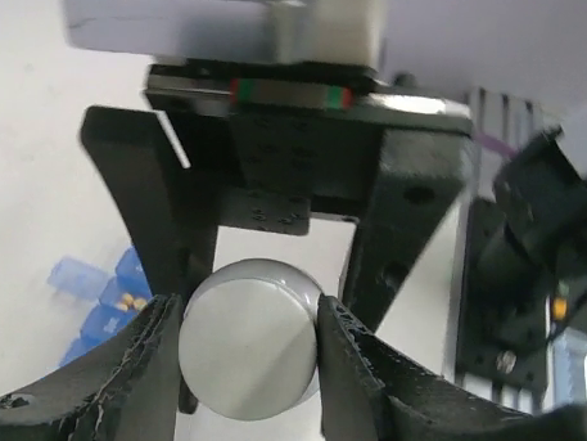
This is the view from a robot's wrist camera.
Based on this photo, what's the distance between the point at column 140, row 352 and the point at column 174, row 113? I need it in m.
0.073
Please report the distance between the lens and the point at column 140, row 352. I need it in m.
0.095
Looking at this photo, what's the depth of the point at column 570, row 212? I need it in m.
0.337
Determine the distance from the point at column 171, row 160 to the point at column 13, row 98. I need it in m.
0.467
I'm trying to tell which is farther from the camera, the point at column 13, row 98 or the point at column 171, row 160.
point at column 13, row 98
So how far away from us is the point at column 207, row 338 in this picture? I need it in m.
0.138
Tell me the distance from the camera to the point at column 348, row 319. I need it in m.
0.122
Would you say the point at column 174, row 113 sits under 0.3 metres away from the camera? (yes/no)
Yes
